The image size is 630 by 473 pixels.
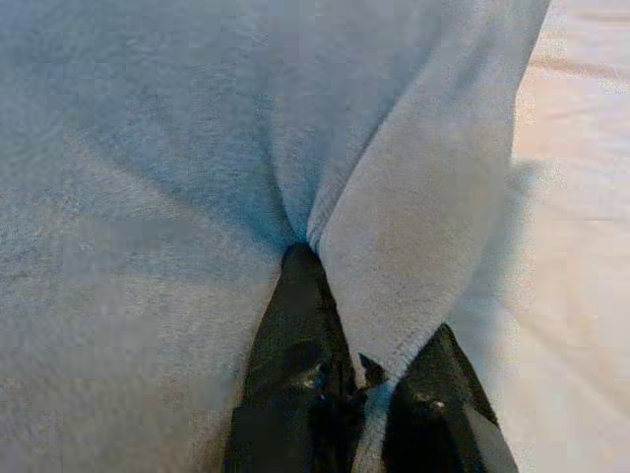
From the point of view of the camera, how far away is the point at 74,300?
6.8cm

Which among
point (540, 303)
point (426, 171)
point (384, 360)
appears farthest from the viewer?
point (540, 303)

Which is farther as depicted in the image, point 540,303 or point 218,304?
point 540,303

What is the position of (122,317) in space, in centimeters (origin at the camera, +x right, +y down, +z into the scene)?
(-3.4, 1.5, 7.0)

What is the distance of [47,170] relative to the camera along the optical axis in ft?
0.231

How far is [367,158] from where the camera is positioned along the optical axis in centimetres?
8.7

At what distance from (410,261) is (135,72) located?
0.060 metres

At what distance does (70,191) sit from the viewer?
0.236ft

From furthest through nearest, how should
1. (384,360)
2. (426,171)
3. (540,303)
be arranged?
(540,303) → (426,171) → (384,360)

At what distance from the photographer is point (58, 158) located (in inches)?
2.81

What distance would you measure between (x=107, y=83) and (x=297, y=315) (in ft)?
0.176

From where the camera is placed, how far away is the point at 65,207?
7.1cm

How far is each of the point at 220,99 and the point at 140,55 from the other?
0.015 metres

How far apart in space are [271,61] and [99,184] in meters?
0.040

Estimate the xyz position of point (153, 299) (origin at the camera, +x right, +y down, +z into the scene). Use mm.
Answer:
(-30, 12, 75)

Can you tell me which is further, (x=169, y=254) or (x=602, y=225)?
(x=602, y=225)

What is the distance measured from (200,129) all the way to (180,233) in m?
0.021

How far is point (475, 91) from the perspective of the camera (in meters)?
0.104

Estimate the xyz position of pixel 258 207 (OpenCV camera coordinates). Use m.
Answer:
(-0.013, -0.006, 0.091)

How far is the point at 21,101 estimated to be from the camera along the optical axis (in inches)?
2.71

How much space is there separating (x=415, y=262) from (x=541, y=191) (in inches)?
10.63

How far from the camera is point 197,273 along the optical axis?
8.3 cm

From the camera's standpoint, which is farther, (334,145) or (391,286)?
(334,145)
